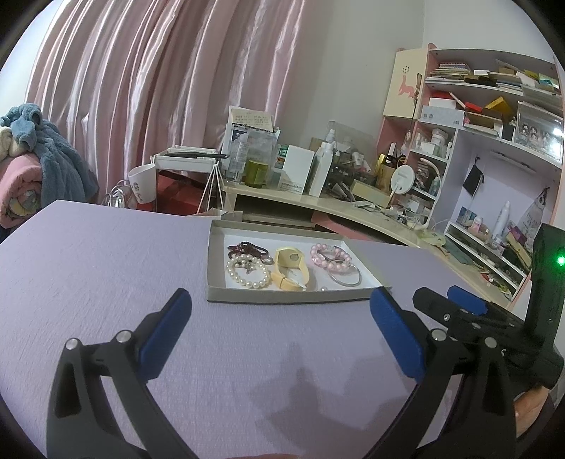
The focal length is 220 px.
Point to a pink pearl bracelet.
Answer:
(330, 258)

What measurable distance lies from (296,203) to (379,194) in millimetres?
527

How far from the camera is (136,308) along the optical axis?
19.7 centimetres

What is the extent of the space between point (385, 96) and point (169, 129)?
4.296 ft

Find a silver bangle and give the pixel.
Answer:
[346,277]

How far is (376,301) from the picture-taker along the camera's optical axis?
0.100 m

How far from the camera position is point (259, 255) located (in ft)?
1.201

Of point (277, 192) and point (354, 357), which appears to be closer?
point (354, 357)

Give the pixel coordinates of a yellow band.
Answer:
[290,269]

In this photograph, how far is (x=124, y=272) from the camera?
0.778 ft

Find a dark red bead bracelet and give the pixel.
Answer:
(247,248)

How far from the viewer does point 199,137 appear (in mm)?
901

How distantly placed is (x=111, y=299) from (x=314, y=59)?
1.314m

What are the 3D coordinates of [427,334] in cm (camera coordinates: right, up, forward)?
(5.9, -4.2, 6.6)

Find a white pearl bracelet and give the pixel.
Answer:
(247,272)

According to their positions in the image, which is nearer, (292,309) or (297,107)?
(292,309)

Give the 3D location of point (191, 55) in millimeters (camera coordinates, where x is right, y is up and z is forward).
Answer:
(-432, 834, 715)

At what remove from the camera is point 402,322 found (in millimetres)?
76

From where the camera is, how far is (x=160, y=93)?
73.7 centimetres

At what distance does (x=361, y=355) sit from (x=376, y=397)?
6.2 cm

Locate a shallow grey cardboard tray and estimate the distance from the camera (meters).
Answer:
(283, 296), 0.267 meters

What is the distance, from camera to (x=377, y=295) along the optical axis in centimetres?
10.1

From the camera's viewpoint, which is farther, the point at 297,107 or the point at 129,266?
the point at 297,107
